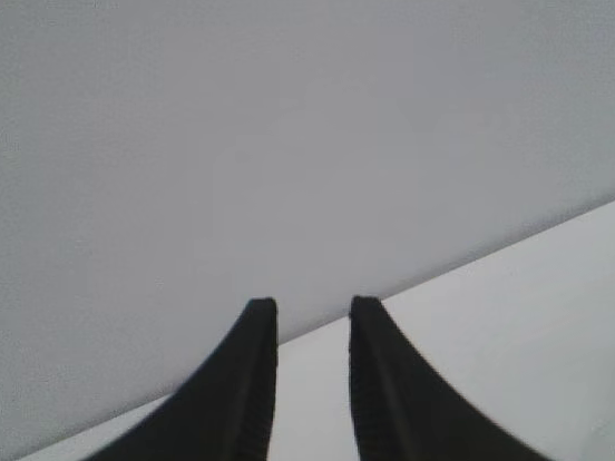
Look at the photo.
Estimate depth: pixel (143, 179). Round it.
43 cm
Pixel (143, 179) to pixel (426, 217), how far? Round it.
24 cm
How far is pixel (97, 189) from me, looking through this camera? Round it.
42 cm
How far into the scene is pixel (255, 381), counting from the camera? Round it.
9 cm
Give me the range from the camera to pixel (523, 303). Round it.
47 cm
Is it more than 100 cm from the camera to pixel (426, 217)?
no
